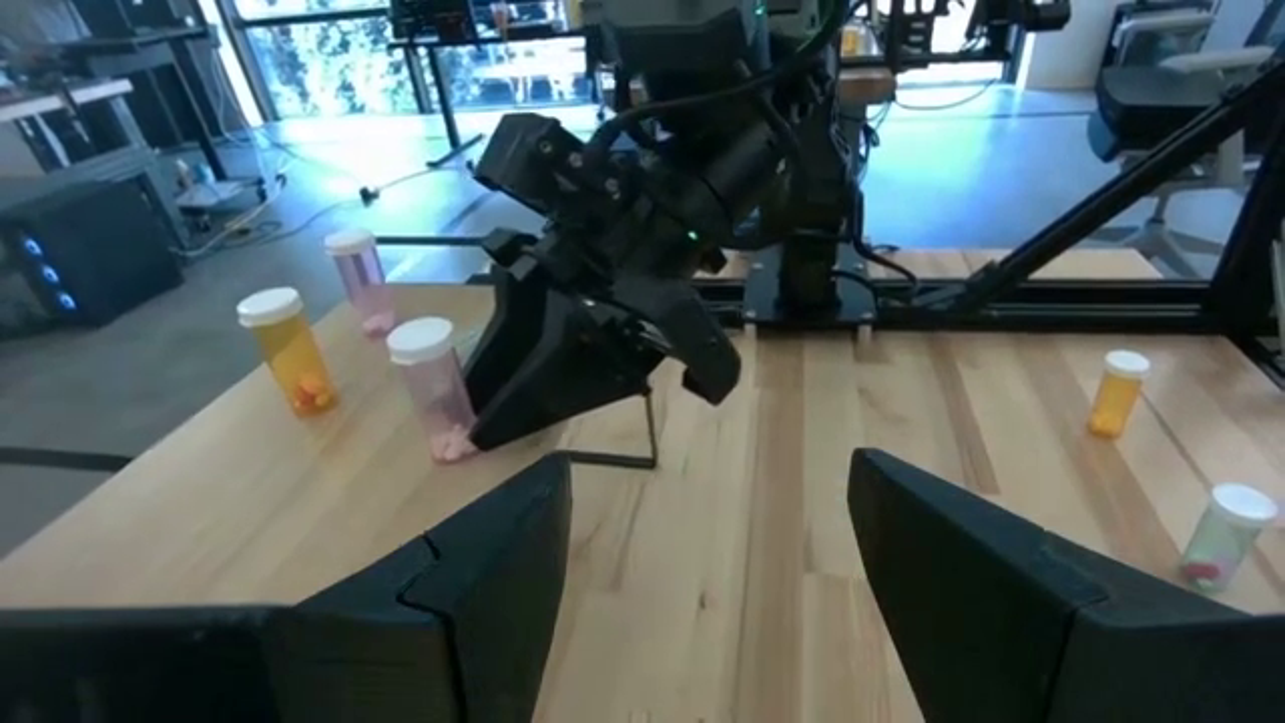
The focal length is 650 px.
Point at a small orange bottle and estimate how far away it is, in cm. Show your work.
Position in the image: (1127, 372)
Edge pixels: (1108, 436), (1130, 352)
Span in pixels = √((1130 - 1108)² + (436 - 352)²) = 87 px
True span ≈ 6.4 cm
Distance from the camera = focal length × true span / span in pixels = 650 × 6.4 / 87 = 47.8 cm
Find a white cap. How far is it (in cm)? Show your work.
Position in the image: (274, 304)
Edge pixels: (240, 316), (299, 297)
Span in pixels = √((299 - 240)² + (316 - 297)²) = 62 px
True span ≈ 2.9 cm
Distance from the camera = focal length × true span / span in pixels = 650 × 2.9 / 62 = 30.4 cm
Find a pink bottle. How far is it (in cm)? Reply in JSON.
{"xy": [350, 244], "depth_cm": 40.5}
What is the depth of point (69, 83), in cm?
289.5
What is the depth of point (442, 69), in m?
4.373
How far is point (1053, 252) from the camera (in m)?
0.560
